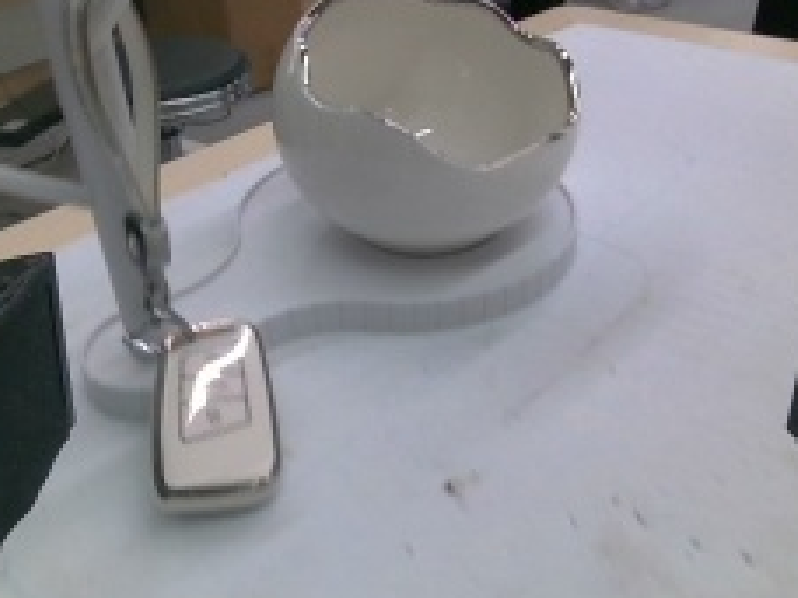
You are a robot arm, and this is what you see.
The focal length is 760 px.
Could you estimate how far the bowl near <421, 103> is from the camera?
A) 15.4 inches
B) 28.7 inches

A) 15.4 inches

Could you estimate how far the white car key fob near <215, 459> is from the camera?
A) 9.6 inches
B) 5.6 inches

A) 9.6 inches

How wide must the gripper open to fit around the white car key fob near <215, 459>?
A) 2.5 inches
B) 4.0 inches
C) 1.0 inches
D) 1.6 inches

D) 1.6 inches

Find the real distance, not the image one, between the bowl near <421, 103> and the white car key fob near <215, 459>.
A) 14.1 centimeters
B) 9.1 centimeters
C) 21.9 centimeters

C) 21.9 centimeters

